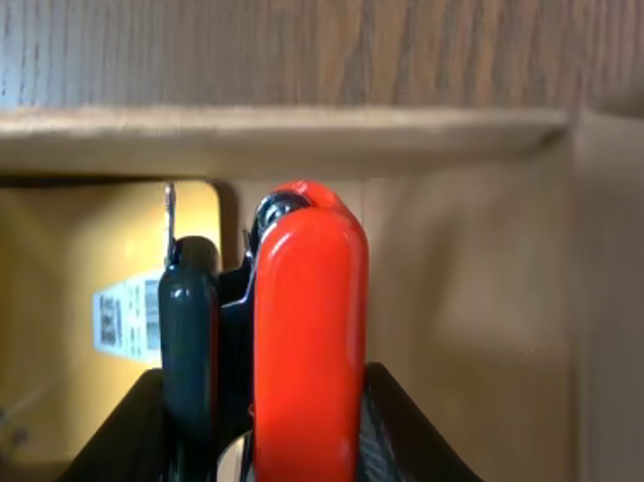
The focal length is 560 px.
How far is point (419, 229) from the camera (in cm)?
18.5
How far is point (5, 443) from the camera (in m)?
0.155
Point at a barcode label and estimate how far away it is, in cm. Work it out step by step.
Pixel: (127, 303)
Edges: (125, 355), (127, 280)
Size in the image = sqrt((127 - 125)^2 + (355 - 280)^2) = 75 px
Physical size ≈ 2.1 cm
Distance = focal length * physical size / size in the image = 560 * 2.1 / 75 = 15.7 cm
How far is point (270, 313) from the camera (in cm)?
7.2
